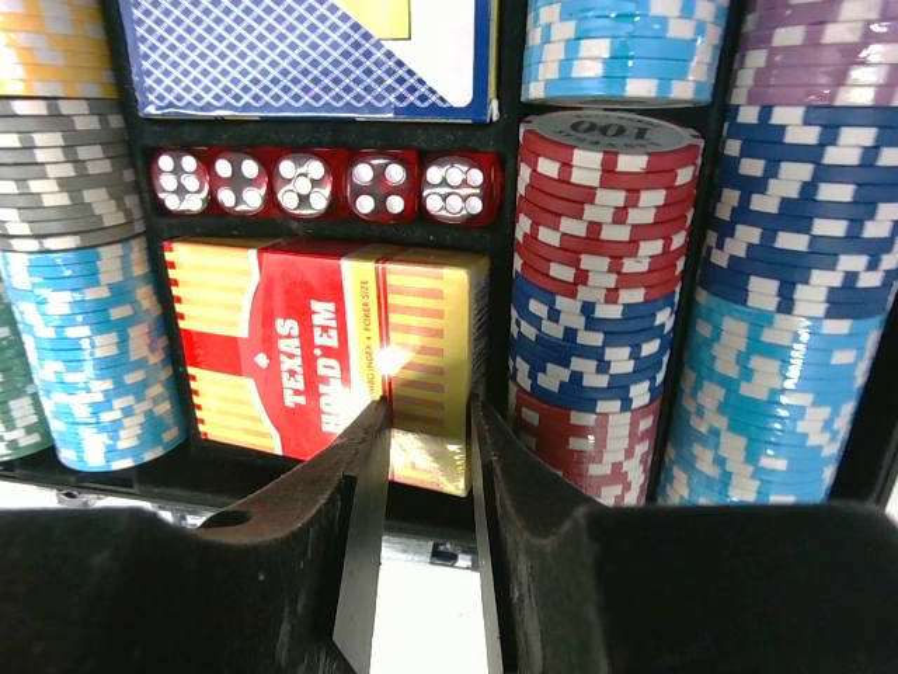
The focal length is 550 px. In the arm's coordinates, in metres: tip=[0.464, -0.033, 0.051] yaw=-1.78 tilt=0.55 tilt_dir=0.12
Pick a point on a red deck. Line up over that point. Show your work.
Red deck: pixel (323, 351)
Going straight down, the gripper lands at: (430, 411)
Offset right in the image ≈ -0.031 m
Offset up in the image ≈ 0.015 m
Image right, in the arm's axes = (cos(yaw), sin(yaw)) = (cos(-1.78), sin(-1.78)) = (-0.208, -0.978)
Image up, in the arm's axes = (-sin(yaw), cos(yaw)) = (0.978, -0.208)
Move = offset right · image right + offset up · image up = -0.031 · (-0.208, -0.978) + 0.015 · (0.978, -0.208) = (0.021, 0.027) m
Target = tip + move = (0.464, -0.033) + (0.021, 0.027) = (0.485, -0.006) m
Length of the move = √(0.021² + 0.027²) = 0.034 m
Lined up to begin with (within 0.02 m)? 0.034 ≥ 0.02, so no
